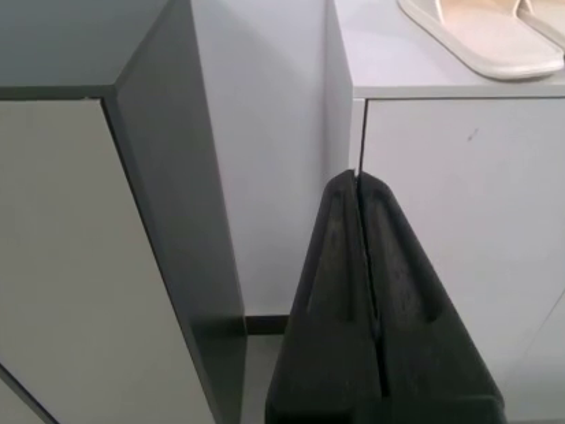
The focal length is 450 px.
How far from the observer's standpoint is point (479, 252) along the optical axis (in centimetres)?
39.8

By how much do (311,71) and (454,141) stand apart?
301 millimetres

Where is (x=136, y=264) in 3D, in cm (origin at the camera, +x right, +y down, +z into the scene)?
(-13.7, 5.0, 43.3)

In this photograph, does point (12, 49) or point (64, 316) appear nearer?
point (12, 49)

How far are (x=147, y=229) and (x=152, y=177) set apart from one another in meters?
0.047

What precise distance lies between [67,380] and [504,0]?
0.646m

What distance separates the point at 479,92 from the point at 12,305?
18.85 inches

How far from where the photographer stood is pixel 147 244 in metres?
0.413

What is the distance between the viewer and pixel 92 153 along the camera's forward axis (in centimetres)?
33.7

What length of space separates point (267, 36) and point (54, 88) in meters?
0.298

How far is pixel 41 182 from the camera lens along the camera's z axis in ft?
1.174

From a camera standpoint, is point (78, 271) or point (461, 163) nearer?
point (461, 163)

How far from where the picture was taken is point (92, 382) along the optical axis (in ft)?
1.979

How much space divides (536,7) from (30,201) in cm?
42.7

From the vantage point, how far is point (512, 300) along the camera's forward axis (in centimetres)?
45.9

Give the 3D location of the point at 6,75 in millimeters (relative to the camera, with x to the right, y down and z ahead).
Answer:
(-186, -92, 315)

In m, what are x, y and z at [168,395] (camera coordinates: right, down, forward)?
(-0.157, 0.257, 0.638)

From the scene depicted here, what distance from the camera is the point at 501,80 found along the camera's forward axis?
0.276 metres

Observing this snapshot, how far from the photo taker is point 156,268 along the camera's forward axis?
0.438 m

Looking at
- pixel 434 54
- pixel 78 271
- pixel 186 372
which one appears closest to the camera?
pixel 434 54

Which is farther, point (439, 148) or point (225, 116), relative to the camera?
point (225, 116)

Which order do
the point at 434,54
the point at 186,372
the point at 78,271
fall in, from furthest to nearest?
the point at 186,372, the point at 78,271, the point at 434,54

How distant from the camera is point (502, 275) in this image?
16.69 inches
